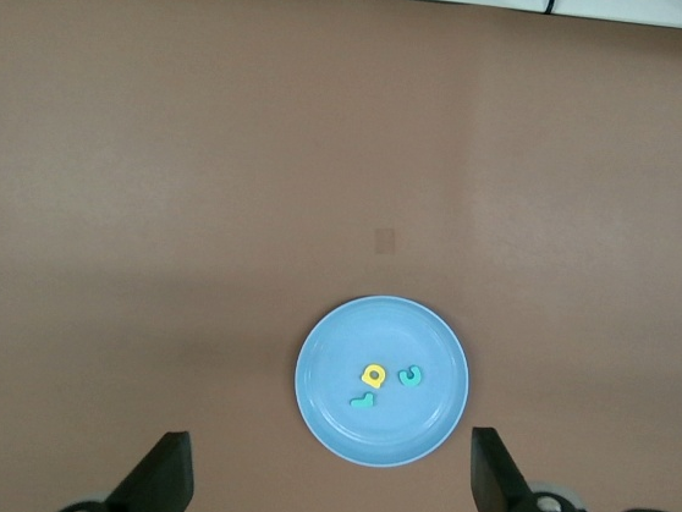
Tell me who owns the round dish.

Can't tell from the photo.

I'd like the distance from the camera to pixel 265,260. Answer in centimetres. Digits only.

56.3

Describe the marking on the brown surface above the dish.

A faint, darker square patch.

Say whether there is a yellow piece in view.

Yes, there is.

Checking: how far is the blue plate located at 391,438 from pixel 114,343 (centimetres)? Digits only.

34.9

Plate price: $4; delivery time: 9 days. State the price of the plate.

The plate's price is $4.

